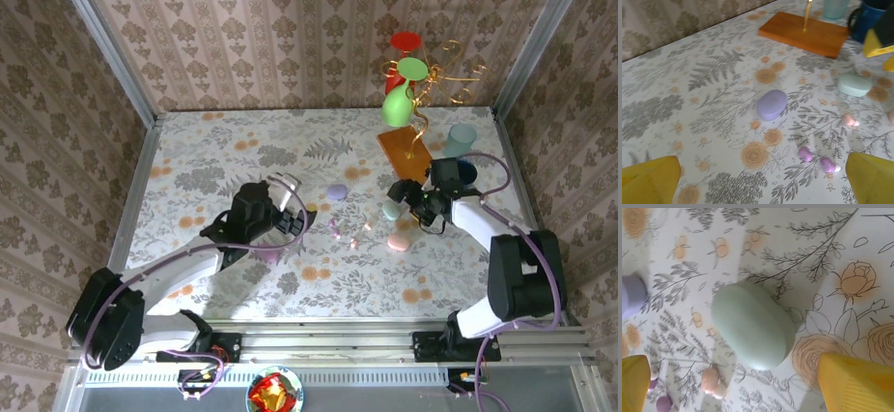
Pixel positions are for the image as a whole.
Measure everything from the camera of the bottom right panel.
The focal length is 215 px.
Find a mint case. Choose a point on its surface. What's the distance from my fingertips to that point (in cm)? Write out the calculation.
Where the fingertips would meet: pixel (734, 364), depth: about 9.3 cm
Mint case: pixel (752, 325), depth: about 12.9 cm
Forward = object depth - fingertip depth = 12.9 - 9.3 = 3.6 cm
Right of the fingertips: about 1.2 cm
Down from the fingertips: about -1.1 cm
Distance = sqrt(forward^2 + right^2 + down^2) = sqrt(3.6^2 + 1.2^2 + (-1.1)^2) = 4.0 cm
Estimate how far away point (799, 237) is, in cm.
13.0
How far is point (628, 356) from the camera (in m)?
0.280
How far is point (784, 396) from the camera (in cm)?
15.4
